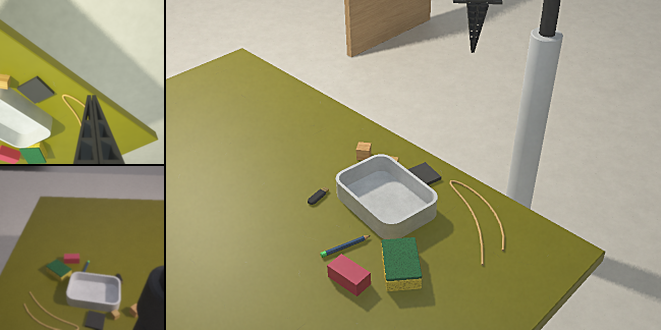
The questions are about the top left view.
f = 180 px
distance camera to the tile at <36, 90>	0.385 m.
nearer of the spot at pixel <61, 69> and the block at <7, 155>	The spot at pixel <61, 69>.
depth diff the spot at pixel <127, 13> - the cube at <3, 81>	0.708 m.
